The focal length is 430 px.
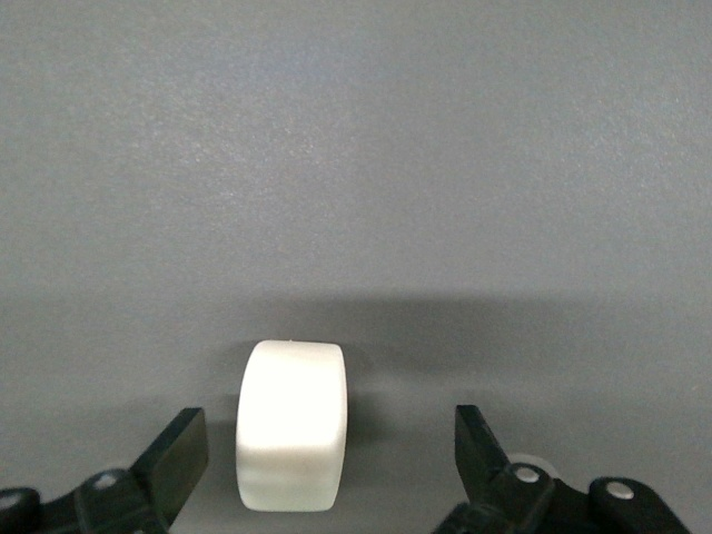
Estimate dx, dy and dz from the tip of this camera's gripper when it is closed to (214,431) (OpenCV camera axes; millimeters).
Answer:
(-50, 4, 13)

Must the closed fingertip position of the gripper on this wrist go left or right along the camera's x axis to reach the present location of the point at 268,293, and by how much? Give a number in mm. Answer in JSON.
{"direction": "left", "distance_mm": 26}

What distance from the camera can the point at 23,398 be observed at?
170 mm

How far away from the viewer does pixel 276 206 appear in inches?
6.66

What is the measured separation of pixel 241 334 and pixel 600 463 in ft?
0.55

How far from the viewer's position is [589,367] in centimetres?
18.6

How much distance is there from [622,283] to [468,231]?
71 mm

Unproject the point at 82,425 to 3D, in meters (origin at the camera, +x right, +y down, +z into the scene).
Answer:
(-0.112, 0.062, 0.173)

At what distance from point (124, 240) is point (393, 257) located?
0.10 metres

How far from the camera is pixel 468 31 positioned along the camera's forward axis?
0.548 feet

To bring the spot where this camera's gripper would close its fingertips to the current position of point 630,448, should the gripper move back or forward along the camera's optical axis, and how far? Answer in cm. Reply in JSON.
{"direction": "forward", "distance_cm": 2.8}

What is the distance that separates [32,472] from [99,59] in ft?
0.54

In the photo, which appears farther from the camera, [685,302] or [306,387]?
[685,302]

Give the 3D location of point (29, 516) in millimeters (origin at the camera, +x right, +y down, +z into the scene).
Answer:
(-74, 55, 96)

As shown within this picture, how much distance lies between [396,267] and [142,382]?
112 millimetres

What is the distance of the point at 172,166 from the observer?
0.540 ft

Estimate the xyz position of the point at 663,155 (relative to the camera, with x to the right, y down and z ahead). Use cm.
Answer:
(12.7, -4.9, 17.8)

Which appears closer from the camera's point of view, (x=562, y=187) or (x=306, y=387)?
(x=306, y=387)

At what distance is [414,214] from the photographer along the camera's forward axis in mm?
173

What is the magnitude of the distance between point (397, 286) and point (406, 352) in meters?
0.03

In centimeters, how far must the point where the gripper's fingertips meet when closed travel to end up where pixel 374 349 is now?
3.7

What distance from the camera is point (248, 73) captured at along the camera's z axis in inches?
6.41

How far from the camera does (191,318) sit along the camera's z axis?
0.17 metres

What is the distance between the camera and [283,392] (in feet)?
0.49
